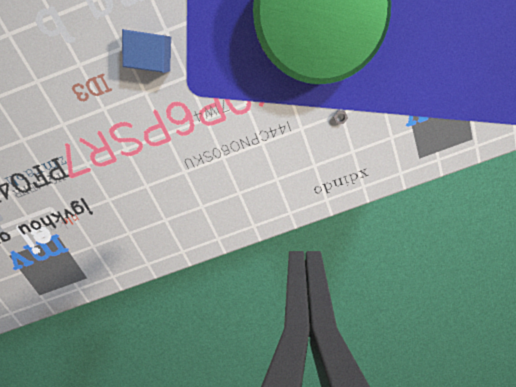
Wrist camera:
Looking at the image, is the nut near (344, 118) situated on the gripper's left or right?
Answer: right
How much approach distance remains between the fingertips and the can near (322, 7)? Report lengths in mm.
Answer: 131 mm
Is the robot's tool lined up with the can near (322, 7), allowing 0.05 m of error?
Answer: no
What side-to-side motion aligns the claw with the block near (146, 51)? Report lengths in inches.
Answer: left by 3.7 in
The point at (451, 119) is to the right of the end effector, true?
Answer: yes
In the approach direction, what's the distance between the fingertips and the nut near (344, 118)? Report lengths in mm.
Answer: 144 mm
